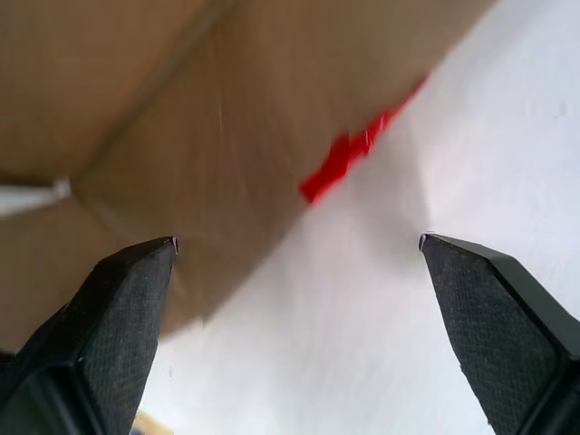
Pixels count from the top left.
What's the distance between the surface at (146, 249) and the surface at (338, 260) in metres? Leave out the unit. 0.064
Depth reading at the surface at (351, 241) in metres? Leave out the unit. 0.120
Tell me how far into the scene the surface at (338, 260) sits, measured from the camera. (in metres) Leave out the unit. 0.123
What distance is the surface at (356, 211) from the camera at in metres? Leave out the unit. 0.118
Can you tell how far the surface at (354, 310) is from the camera in metres? Leave out the unit. 0.127
What's the depth of the surface at (483, 149) in this frame in metres? Leave out the unit. 0.110
In terms of distance from the camera, by what margin does the surface at (309, 397) exceed the surface at (146, 249) in metres? Leave out the unit. 0.045
